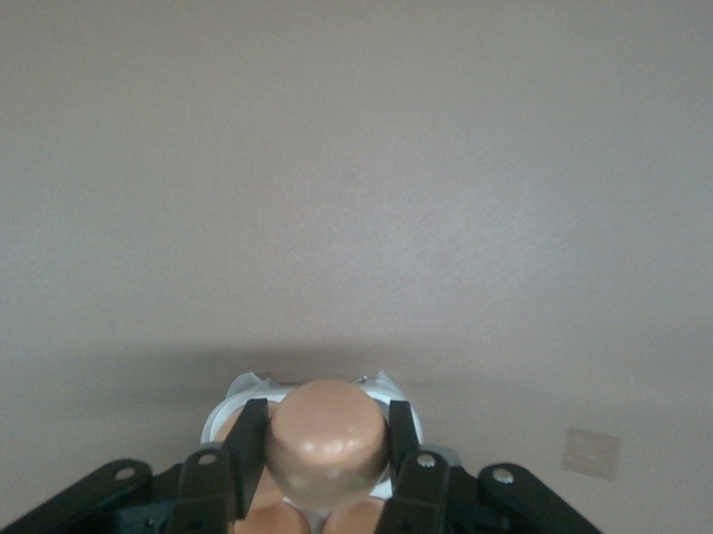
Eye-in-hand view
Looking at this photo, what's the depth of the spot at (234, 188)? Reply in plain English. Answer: It's 24.2 cm away.
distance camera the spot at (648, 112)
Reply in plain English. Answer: The spot at (648, 112) sits about 24.7 cm away.
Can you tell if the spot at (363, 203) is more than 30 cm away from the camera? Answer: no
